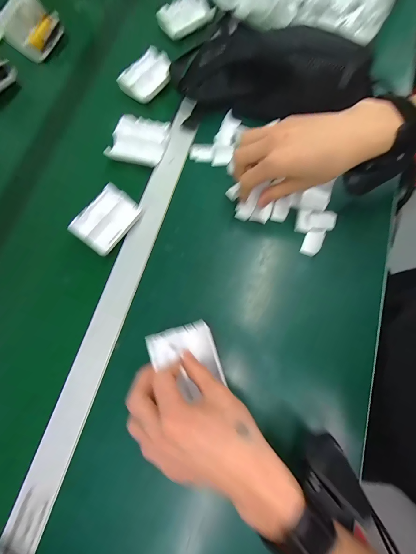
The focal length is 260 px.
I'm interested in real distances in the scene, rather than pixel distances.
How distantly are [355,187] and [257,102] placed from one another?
19.4 centimetres

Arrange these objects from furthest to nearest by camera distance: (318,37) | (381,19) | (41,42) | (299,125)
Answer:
(41,42) > (381,19) > (318,37) > (299,125)

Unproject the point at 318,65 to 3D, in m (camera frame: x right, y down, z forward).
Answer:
(0.142, -0.270, 0.326)

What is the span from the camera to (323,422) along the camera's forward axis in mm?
345

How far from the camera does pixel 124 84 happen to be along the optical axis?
40.7cm

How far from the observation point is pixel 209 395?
23.7 centimetres

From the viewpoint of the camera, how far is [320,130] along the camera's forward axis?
25.4 centimetres

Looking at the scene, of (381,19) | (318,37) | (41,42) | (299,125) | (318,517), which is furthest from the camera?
(41,42)

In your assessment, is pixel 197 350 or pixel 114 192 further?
pixel 114 192

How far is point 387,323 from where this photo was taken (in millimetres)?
301

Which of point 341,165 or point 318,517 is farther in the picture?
point 341,165

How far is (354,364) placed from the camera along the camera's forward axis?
14.77 inches

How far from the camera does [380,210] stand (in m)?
0.341

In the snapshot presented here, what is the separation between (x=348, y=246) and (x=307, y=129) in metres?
0.194

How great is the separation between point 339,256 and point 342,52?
0.879 feet

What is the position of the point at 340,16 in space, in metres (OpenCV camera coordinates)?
(0.191, -0.375, 0.367)

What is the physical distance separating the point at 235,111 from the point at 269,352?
0.376m

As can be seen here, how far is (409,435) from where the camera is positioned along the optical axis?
26.7 cm

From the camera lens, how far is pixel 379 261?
366mm

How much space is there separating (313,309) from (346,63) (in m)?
0.337

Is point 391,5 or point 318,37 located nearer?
point 318,37

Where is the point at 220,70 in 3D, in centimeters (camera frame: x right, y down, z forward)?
(1.7, -28.2, 34.8)

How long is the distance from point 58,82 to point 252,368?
0.824 meters
